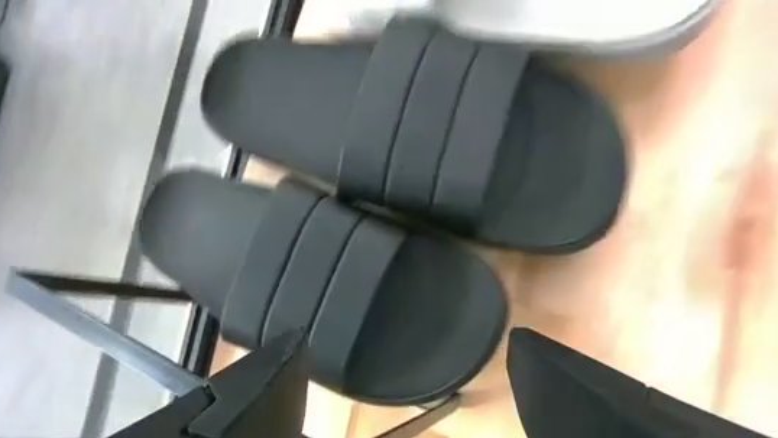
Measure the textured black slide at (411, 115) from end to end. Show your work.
Actual span ≈ 27.7 cm
Endpoints: (219, 54), (623, 183)
Apparent span = √((623 − 219)² + (183 − 54)²) = 424 px
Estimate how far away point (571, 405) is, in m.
0.08
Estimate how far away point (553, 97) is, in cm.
29.7
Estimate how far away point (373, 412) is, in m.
0.34
